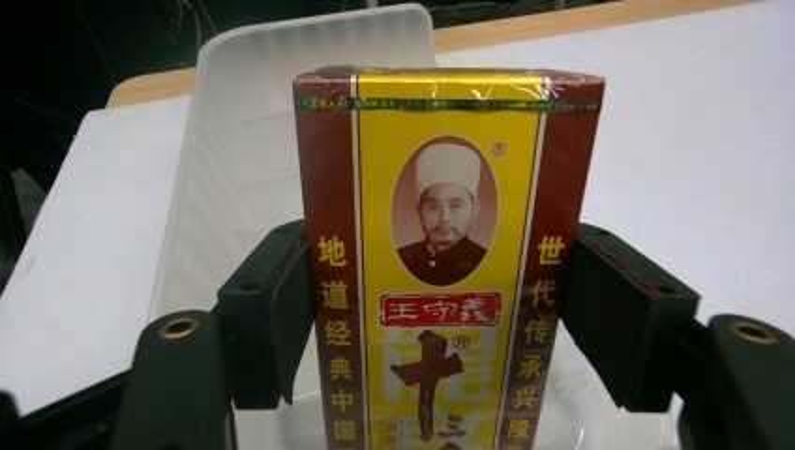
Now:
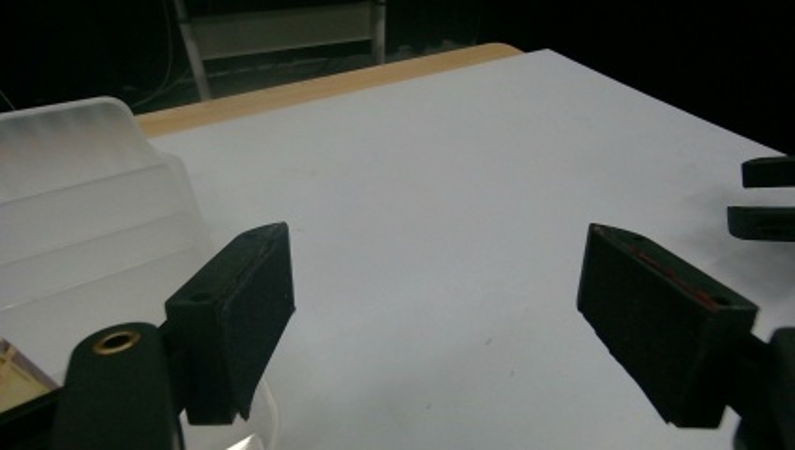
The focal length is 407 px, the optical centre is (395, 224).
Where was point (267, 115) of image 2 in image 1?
[507, 47]
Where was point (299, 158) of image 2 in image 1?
hidden
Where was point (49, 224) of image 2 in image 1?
hidden
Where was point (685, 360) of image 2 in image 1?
on the gripper
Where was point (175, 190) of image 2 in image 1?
hidden
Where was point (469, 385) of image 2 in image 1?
out of view
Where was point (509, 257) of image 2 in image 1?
out of view
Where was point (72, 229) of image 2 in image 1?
hidden
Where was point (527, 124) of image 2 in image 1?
out of view
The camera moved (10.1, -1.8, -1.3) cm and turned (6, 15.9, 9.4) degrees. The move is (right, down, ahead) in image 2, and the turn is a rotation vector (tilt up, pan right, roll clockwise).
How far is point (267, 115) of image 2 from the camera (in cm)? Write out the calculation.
Match in image 1: (507, 47)
Lens distortion: small
Corrected for the turn = (507, 47) rotated by (-6, -15.9, -9.4) degrees = (365, 94)
Shift in x = 365 - 267 = 98 px
Pixels from centre = 365 - 395 = -30 px
Depth = (focal length * move right - pixels from centre * move ahead) / shift = (407 * 10.1 - (-30) * (-1.3)) / 98 = (4110.7 - 39) / 98 = 4071.7 / 98 = 41.5 cm
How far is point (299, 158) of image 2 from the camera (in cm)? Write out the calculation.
Match in image 1: hidden, so can't triangulate
Estimated depth ≈ 35.9 cm
